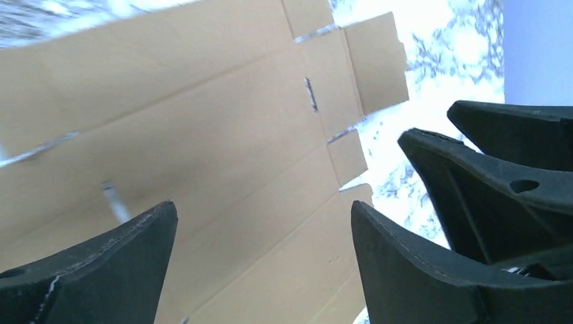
Which sits closer to the camera, the point at (69, 212) or the point at (518, 39), in this frame? Reply in plain English. Comparing the point at (69, 212) and the point at (518, 39), the smaller distance from the camera belongs to the point at (69, 212).
What's the camera-distance offset of the point at (213, 313) beyond the point at (114, 65) (cm)? Reply in plain English. The additional distance from the camera to the point at (213, 313), beyond the point at (114, 65), is 5.6 cm.
Depth of the point at (35, 237) from the viewer (cm)? Reply in plain English. The point at (35, 237) is at a depth of 17.4 cm.
Camera-to-point at (120, 265) range (cm)? Reply in plain English. In this image, the depth of the point at (120, 265) is roughly 9.4 cm.
What's the range from the camera to the point at (394, 314) (cm)? Reply in plain English. The depth at the point at (394, 314) is 9.5 cm.
Using depth, how far is the point at (69, 212) from the point at (518, 39) (cm)? Reply in plain English. Going straight from the point at (69, 212) to the point at (518, 39) covers 69.5 cm.
